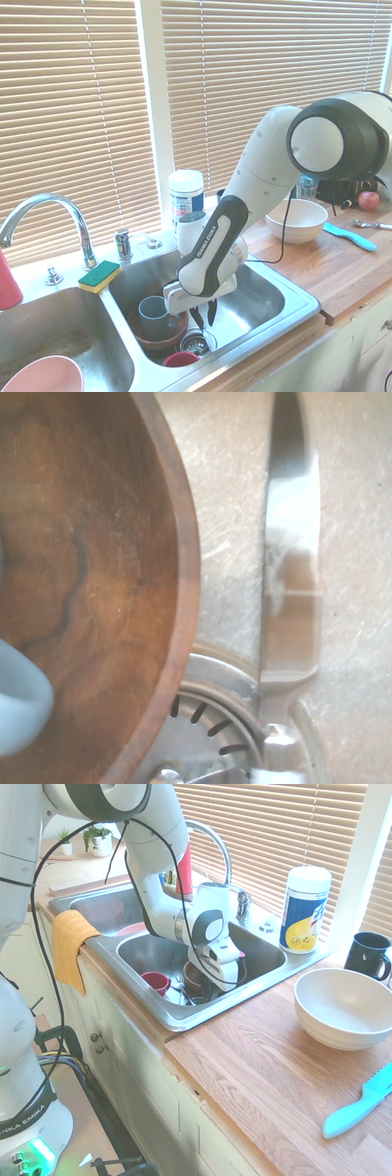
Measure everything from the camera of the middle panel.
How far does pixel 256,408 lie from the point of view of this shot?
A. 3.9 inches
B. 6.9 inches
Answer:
B
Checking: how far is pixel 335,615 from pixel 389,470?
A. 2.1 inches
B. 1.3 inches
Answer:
A
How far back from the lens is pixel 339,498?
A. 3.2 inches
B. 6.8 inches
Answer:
B
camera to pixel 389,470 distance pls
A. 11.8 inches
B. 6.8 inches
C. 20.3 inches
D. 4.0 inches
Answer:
B
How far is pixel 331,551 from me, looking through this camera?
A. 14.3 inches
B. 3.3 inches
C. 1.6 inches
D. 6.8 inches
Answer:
D
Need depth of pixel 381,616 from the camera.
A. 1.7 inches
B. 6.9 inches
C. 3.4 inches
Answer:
B
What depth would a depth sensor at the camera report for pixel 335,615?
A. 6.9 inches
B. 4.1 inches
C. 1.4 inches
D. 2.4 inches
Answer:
A
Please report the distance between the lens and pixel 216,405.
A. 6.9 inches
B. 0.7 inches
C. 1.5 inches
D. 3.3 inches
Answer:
A
